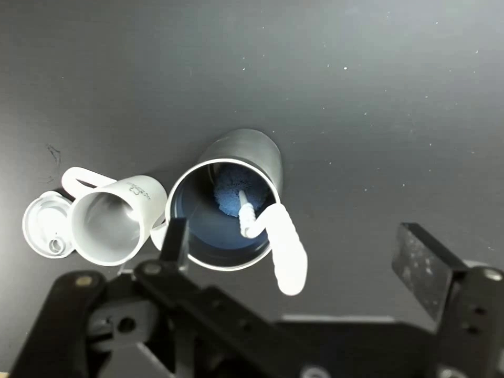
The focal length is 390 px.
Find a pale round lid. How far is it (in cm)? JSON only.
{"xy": [44, 217], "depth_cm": 53.7}
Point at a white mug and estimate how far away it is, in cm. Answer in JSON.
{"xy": [117, 209], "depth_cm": 50.9}
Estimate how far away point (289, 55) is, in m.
0.465
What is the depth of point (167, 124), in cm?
50.1
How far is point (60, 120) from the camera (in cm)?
51.8
